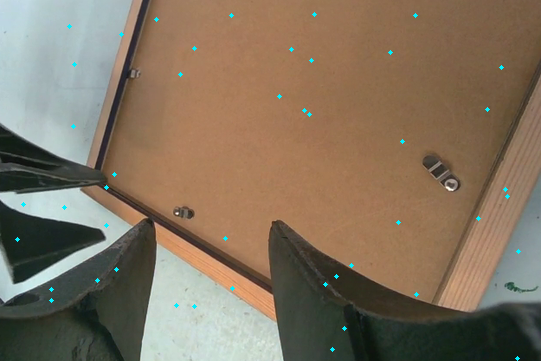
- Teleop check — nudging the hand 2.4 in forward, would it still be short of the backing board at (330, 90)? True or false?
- True.
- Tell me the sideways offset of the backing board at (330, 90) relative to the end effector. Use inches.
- 3.1 in to the right.
